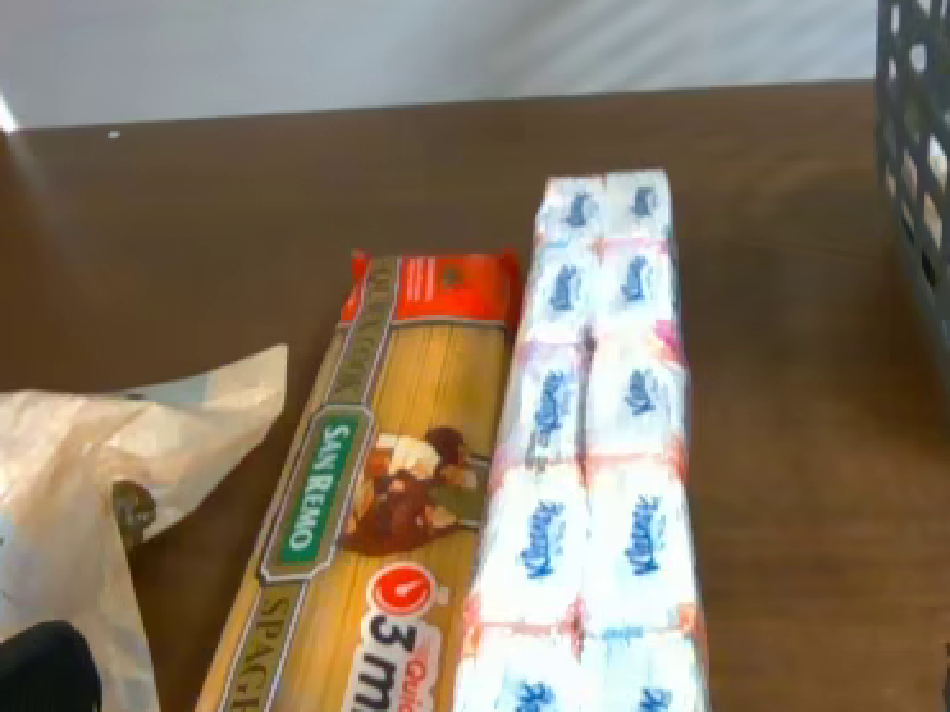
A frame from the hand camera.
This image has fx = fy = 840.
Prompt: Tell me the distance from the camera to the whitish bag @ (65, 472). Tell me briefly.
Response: 27.9 centimeters, roughly.

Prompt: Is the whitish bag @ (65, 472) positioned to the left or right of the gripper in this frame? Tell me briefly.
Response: Hmm, left.

